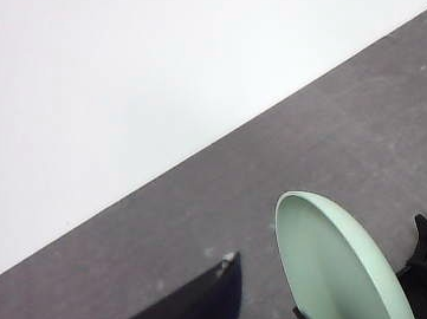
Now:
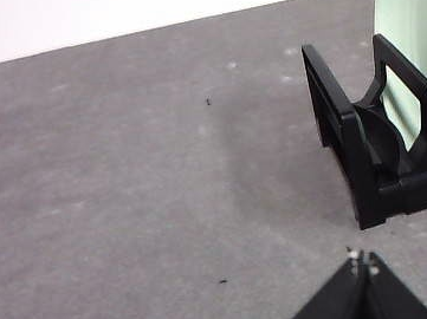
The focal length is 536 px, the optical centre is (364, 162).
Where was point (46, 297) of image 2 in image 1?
out of view
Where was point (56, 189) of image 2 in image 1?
out of view
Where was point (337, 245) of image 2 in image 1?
out of view
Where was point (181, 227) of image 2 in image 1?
out of view
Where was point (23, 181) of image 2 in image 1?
out of view
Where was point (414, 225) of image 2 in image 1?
out of view
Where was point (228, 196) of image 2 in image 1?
out of view
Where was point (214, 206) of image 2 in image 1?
out of view
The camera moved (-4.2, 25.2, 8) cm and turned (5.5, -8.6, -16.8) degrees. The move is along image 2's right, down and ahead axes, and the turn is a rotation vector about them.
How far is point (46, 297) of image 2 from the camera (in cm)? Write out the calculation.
In image 1: out of view, so can't triangulate
Depth by eye ≈ 31.3 cm
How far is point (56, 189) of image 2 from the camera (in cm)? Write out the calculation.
In image 1: out of view, so can't triangulate
Depth by eye ≈ 41.1 cm
